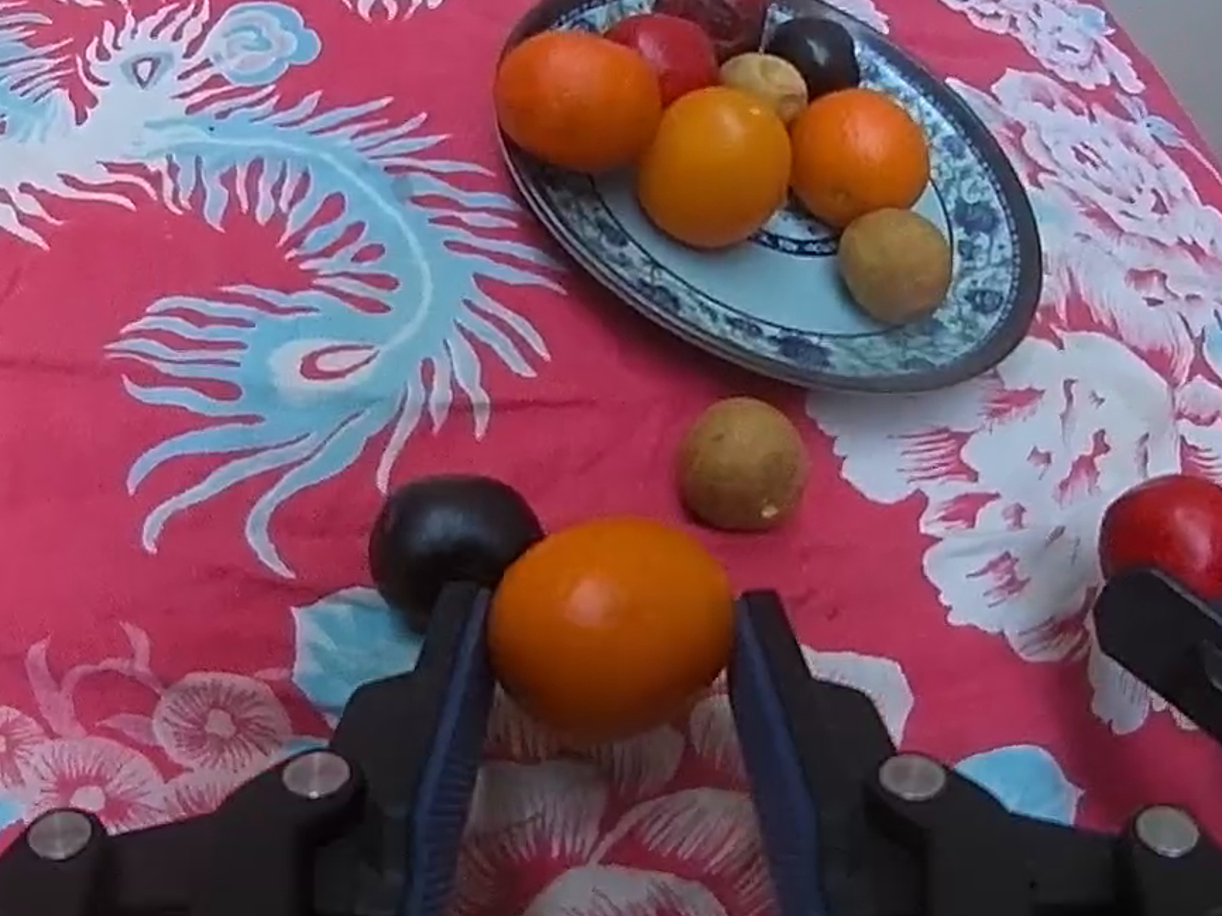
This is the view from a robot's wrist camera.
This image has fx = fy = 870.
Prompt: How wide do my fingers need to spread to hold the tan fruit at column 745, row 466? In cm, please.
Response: 2.3 cm.

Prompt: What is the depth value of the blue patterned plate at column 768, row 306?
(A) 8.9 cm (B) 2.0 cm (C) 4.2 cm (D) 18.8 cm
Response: D

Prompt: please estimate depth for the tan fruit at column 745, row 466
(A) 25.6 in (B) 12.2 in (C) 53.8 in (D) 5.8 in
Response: D

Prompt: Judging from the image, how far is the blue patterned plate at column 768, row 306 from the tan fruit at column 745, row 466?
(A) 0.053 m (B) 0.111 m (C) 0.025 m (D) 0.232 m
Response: A

